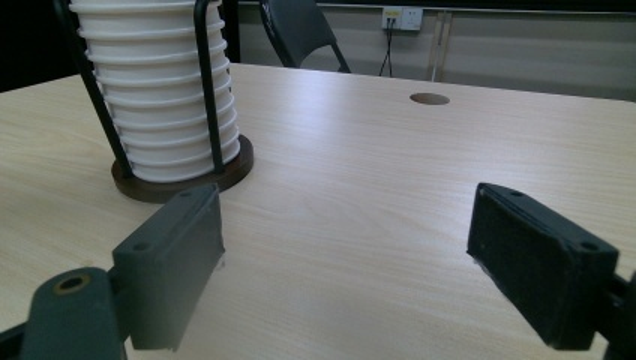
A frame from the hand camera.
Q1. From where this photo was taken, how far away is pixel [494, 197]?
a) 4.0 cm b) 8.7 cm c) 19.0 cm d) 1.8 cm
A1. b)

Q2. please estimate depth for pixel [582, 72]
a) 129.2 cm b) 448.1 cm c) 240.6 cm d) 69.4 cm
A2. a)

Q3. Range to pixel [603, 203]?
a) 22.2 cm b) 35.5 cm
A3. a)

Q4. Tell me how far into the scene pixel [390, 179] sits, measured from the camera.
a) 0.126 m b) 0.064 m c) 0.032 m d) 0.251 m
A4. d)

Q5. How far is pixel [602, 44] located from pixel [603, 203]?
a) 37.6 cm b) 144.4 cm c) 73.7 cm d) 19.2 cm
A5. b)

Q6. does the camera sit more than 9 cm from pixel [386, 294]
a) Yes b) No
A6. a)

